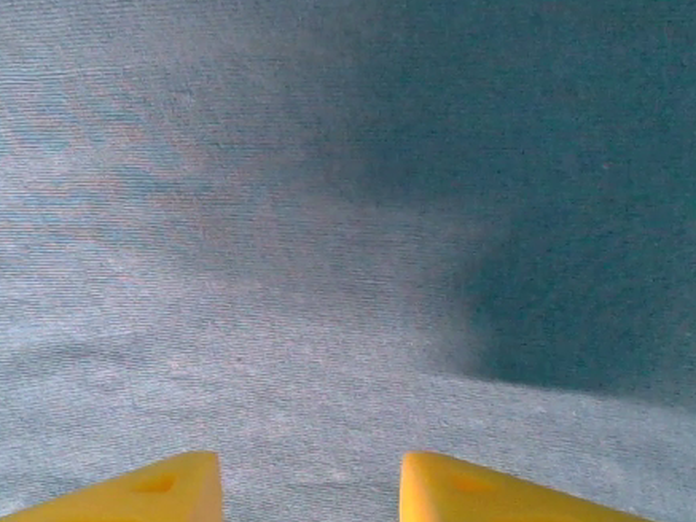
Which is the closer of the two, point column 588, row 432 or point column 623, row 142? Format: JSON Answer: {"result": "point column 623, row 142"}
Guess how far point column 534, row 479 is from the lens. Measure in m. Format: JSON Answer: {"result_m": 0.11}
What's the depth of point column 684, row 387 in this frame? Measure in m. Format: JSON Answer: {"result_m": 0.10}
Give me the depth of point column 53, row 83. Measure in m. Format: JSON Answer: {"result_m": 0.10}
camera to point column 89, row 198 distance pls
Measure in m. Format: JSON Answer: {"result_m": 0.11}
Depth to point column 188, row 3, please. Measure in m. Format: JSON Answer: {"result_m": 0.09}
